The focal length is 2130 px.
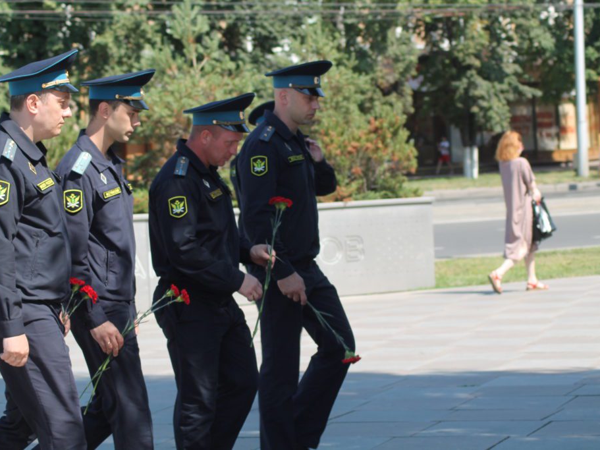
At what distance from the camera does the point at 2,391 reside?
15.4 m

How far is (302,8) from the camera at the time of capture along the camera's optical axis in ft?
221

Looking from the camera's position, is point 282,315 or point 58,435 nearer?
point 58,435

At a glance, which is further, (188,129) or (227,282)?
(188,129)

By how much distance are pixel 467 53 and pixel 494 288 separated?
54.8 m

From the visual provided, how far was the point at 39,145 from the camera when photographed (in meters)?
8.74

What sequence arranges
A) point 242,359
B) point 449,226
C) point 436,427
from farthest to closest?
point 449,226 → point 436,427 → point 242,359

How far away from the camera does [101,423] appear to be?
32.0ft

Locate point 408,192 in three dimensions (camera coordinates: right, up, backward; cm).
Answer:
(135, 41, -2656)

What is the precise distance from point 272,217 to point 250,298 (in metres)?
0.72

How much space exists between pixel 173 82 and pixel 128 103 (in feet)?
74.0

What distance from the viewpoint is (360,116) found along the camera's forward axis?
3792cm

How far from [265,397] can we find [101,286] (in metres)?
1.57

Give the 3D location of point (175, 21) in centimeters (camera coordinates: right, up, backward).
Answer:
(-218, 357, -3737)

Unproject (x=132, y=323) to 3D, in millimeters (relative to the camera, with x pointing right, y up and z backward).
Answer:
(-721, -423, -9188)

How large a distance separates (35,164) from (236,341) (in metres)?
1.86

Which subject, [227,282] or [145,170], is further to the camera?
[145,170]

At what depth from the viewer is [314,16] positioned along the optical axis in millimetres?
67233

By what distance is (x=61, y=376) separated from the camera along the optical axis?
826cm

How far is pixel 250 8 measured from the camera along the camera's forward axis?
65.2 meters

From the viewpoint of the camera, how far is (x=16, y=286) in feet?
26.3

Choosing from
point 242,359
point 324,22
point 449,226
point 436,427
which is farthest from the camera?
point 324,22

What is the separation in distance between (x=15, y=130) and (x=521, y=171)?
1556cm
